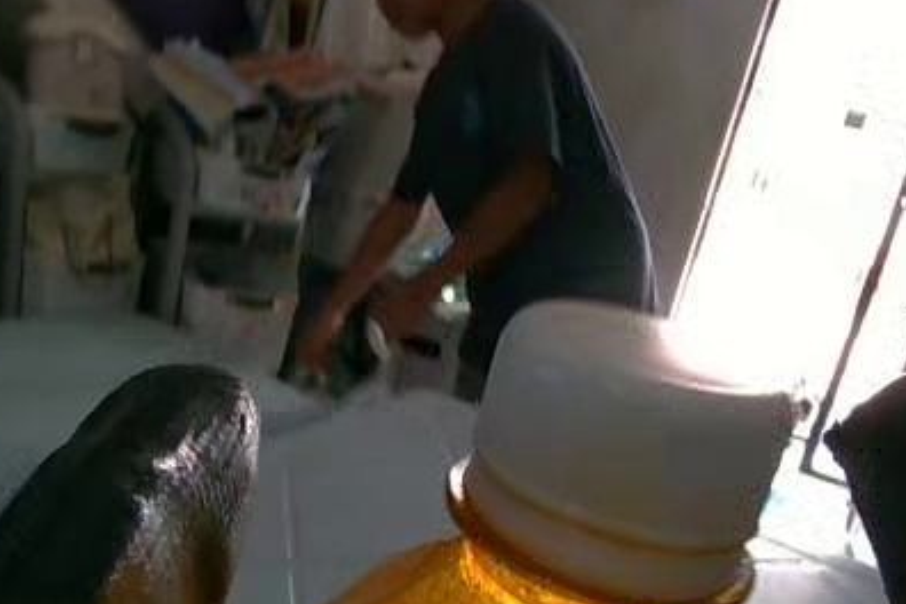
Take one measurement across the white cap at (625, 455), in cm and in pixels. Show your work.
Physical size ≈ 2.5 cm
Edges: (480, 401), (763, 506)
Size in pixels = √((763 − 480)² + (506 − 401)²) = 302 px
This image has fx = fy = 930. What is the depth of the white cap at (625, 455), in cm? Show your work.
Distance = focal length × physical size ÷ size in pixels = 930 × 2.5 ÷ 302 = 7.7 cm
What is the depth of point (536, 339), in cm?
8.2
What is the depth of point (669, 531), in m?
0.074
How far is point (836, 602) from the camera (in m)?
0.519
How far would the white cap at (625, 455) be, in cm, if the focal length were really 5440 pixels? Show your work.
Distance = focal length × physical size ÷ size in pixels = 5440 × 2.5 ÷ 302 = 45.0 cm
